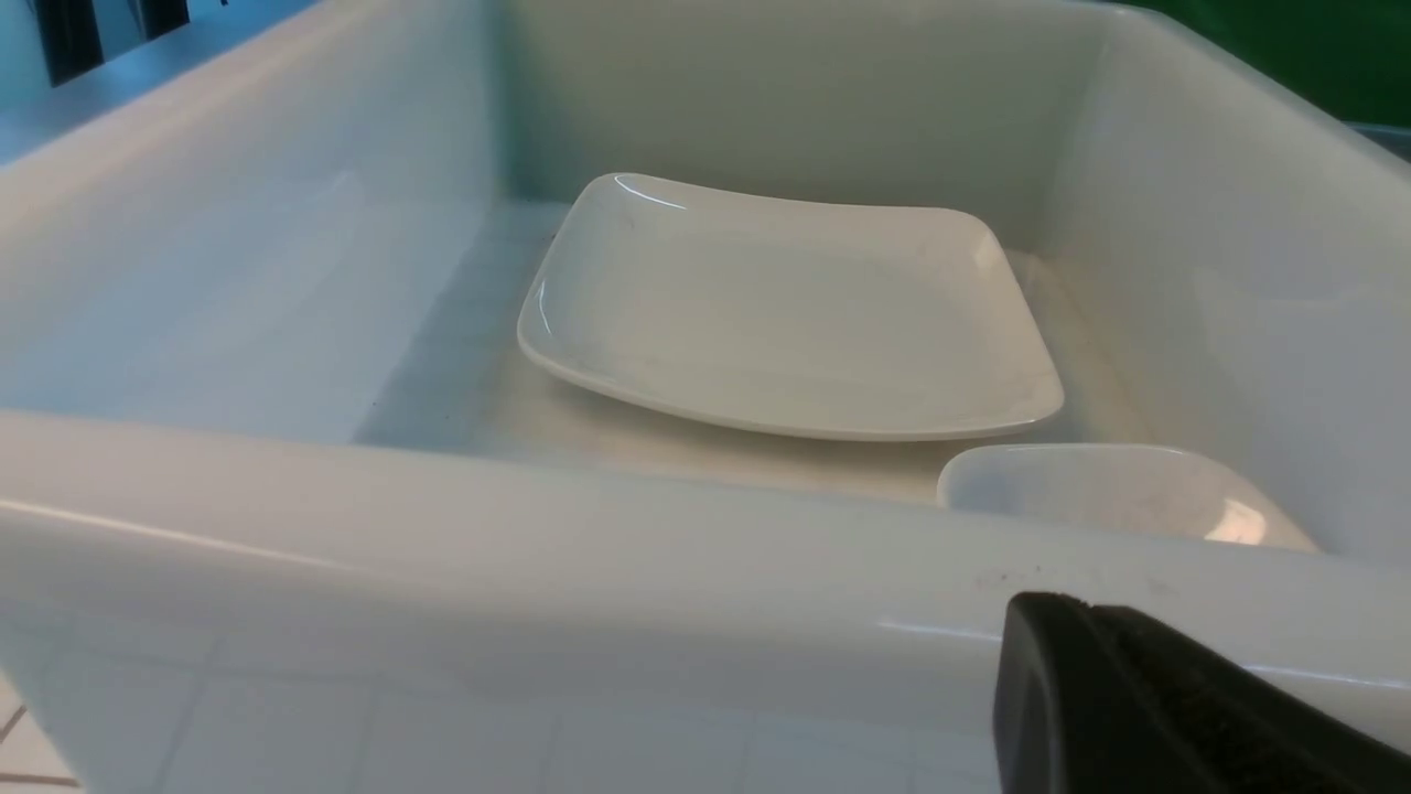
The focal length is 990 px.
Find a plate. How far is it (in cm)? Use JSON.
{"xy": [772, 315], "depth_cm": 46.8}
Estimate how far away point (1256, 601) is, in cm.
12.2
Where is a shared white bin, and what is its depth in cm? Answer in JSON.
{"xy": [1193, 235], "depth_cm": 41.1}
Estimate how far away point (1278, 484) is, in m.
0.339
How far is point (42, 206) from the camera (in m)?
0.217
